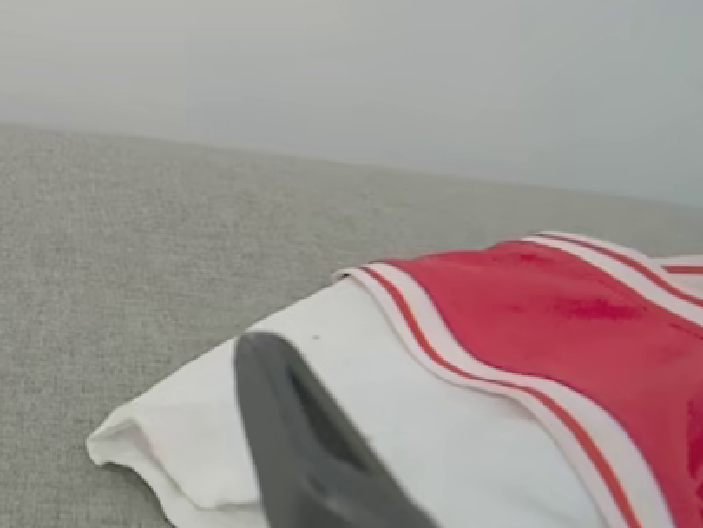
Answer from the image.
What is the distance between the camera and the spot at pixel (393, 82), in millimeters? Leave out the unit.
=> 611
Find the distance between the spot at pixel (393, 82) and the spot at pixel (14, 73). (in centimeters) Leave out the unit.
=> 25.5
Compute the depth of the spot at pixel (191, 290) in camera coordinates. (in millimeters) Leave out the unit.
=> 297
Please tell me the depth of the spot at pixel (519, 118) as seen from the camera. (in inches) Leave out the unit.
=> 26.0
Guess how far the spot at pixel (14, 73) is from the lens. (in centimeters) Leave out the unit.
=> 52.3
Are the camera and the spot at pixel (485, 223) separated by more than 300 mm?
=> yes
